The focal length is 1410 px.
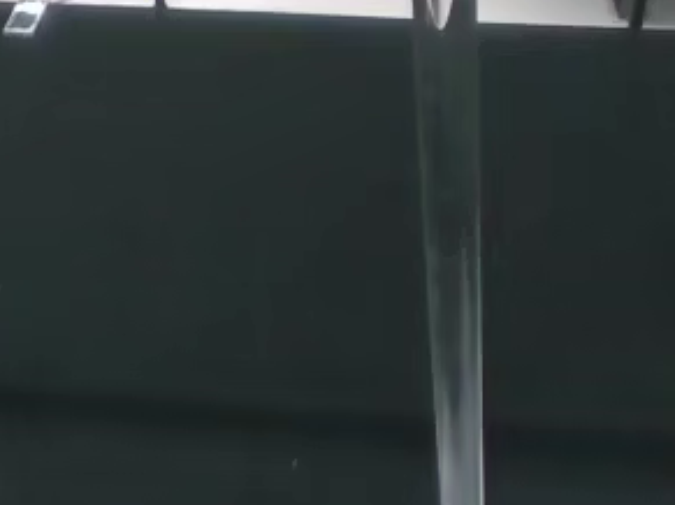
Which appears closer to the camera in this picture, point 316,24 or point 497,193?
point 497,193

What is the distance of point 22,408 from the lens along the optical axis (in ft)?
1.841

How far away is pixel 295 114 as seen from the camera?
2.425ft

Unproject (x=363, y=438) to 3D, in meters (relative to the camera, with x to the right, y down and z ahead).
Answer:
(0.010, 0.073, 0.561)

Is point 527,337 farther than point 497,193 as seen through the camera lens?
No

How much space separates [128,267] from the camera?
0.634m

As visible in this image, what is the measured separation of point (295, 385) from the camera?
58.1 centimetres

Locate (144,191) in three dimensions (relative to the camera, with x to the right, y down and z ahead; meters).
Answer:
(-0.093, -0.030, 0.680)

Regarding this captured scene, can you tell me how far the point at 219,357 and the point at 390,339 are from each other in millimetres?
74

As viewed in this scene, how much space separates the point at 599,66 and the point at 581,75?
1.5cm

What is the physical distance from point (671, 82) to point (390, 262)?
227 millimetres

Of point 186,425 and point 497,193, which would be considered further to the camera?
point 497,193

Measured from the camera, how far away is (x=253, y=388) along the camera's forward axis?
57.9 centimetres

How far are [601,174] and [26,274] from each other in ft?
0.935

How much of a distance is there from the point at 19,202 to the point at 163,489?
0.195m

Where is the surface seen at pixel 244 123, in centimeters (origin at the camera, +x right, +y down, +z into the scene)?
(-4.8, -6.7, 73.1)

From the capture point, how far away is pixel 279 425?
1.848ft

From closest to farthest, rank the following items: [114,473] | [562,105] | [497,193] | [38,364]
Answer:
[114,473] → [38,364] → [497,193] → [562,105]

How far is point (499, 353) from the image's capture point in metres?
0.603

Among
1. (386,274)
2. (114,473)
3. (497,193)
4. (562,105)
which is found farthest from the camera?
(562,105)

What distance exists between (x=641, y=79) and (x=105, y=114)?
0.290 meters

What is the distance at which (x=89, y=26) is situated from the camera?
80.3 centimetres

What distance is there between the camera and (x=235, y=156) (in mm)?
706
